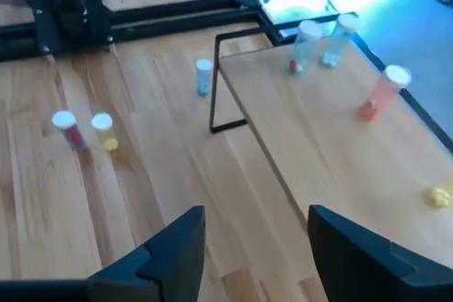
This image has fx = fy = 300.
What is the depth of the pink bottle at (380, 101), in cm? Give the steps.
Actual span ≈ 6.6 cm
Opposite edges: (368, 120), (403, 67)
Span in pixels = sqrt((403 - 368)^2 + (120 - 67)^2) = 64 px
Depth = focal length * actual span / span in pixels = 300 * 6.6 / 64 = 30.9 cm
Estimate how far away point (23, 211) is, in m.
0.390
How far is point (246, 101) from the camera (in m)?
0.339
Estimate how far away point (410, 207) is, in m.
0.296
